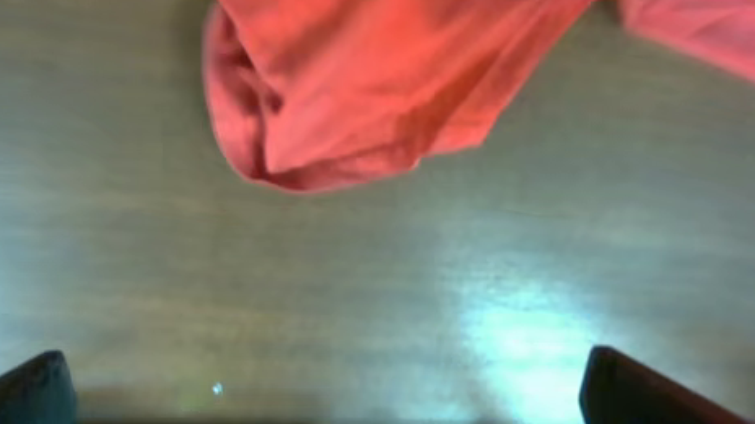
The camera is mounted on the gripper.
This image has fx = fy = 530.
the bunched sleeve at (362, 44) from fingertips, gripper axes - Right by 1.4 centimeters, up by 2.5 centimeters and forward by 18.2 centimeters
